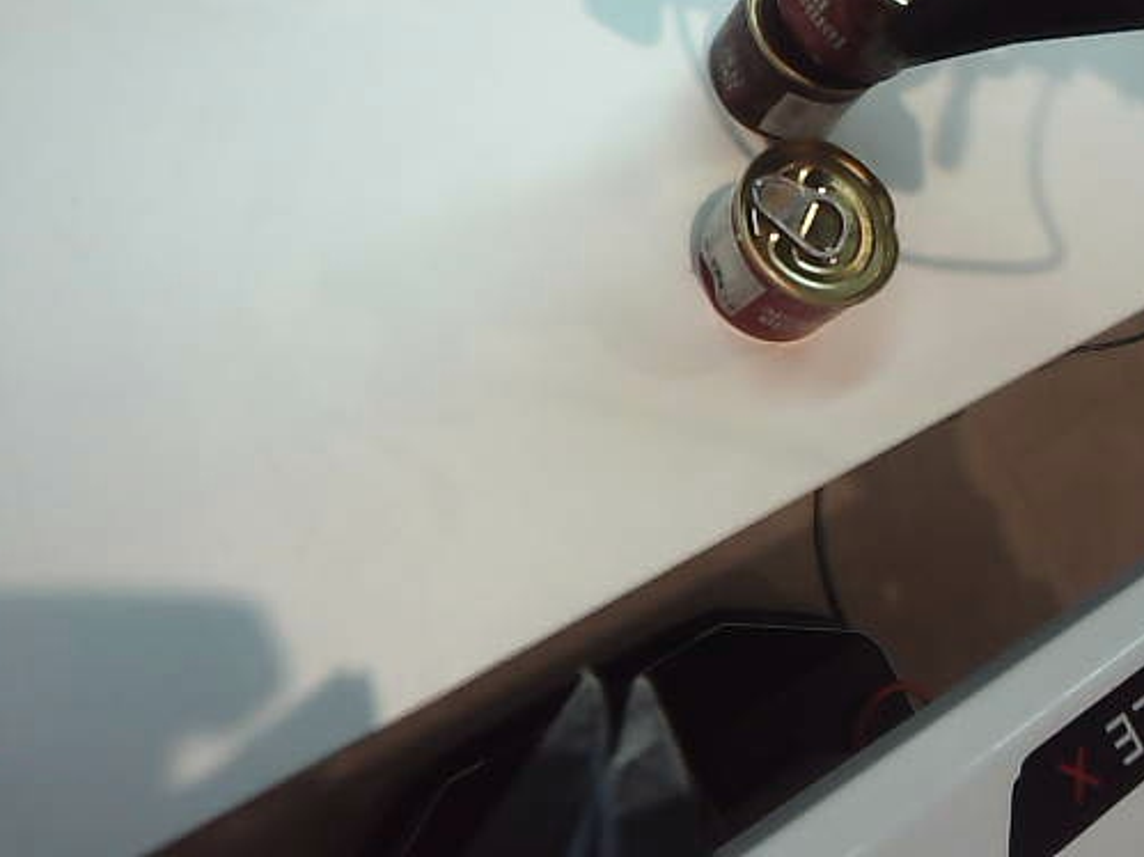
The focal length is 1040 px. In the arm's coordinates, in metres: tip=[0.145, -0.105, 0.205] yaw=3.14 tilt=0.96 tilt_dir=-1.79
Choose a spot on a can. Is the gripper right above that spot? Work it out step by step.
Can: pixel (798, 239)
Where the gripper would land: (438, 755)
Offset right in the picture ≈ 0.081 m
Offset up in the picture ≈ 0.139 m
Picture right, in the arm's axes = (cos(yaw), sin(yaw)) = (cos(3.14), sin(3.14)) = (-1.000, 0.002)
Picture up, in the arm's axes = (-sin(yaw), cos(yaw)) = (-0.002, -1.000)
Move = offset right × picture right + offset up × picture up = 0.081 × (-1.000, 0.002) + 0.139 × (-0.002, -1.000) = (-0.081, -0.139) m
New position = tip + move = (0.145, -0.105) + (-0.081, -0.139) = (0.064, -0.244) m
Distance to move = √((-0.081)² + (-0.139)²) = 0.161 m
Lined up (within 0.02 m)? 0.161 ≥ 0.02, so no
